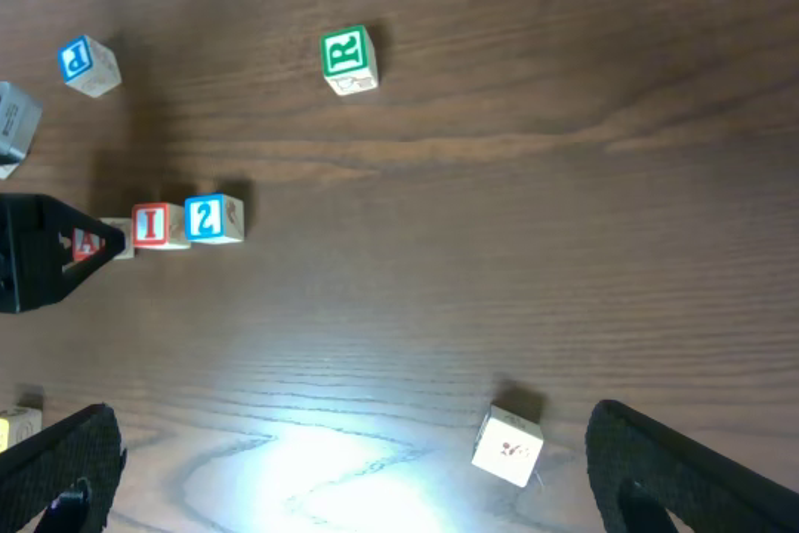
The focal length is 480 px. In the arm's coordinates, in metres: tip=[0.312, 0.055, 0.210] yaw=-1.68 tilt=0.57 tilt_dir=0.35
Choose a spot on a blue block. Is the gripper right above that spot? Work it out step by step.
Blue block: at (89, 65)
Spot straight below the gripper: (443, 345)
Error right in the image ≈ -0.256 m
Error up in the image ≈ 0.202 m
Image right, in the arm's axes = (cos(yaw), sin(yaw)) = (cos(-1.68), sin(-1.68)) = (-0.109, -0.994)
Image up, in the arm's axes = (-sin(yaw), cos(yaw)) = (0.994, -0.109)
Move = error right × image right + error up × image up = -0.256 × (-0.109, -0.994) + 0.202 × (0.994, -0.109) = (0.229, 0.232) m
New position = tip + move = (0.312, 0.055) + (0.229, 0.232) = (0.541, 0.287) m
Length of the move = √(0.229² + 0.232²) = 0.326 m
Lined up (within 0.02 m)? 0.326 ≥ 0.02, so no
